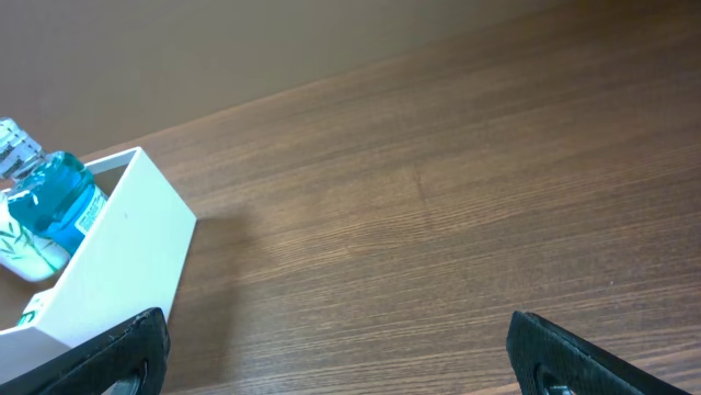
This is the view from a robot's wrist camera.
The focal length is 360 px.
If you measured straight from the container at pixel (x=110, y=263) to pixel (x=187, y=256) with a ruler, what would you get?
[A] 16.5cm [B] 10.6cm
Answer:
B
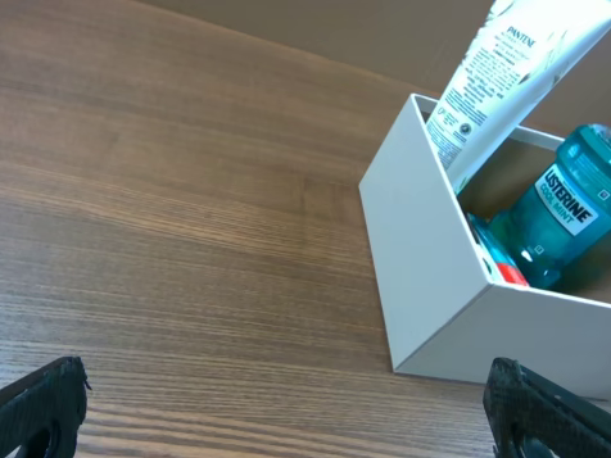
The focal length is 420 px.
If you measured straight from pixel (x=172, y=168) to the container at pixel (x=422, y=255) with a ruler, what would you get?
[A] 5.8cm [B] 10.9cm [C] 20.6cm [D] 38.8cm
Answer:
C
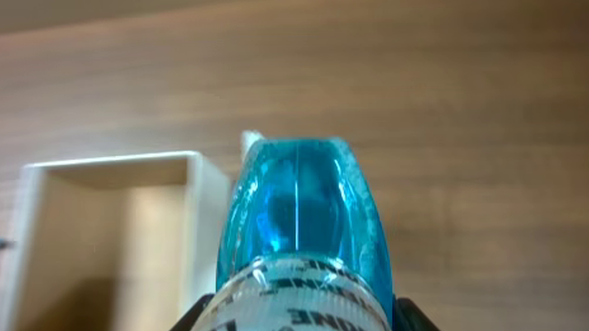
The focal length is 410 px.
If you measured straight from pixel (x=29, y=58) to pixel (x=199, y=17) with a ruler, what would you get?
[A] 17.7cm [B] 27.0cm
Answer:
B
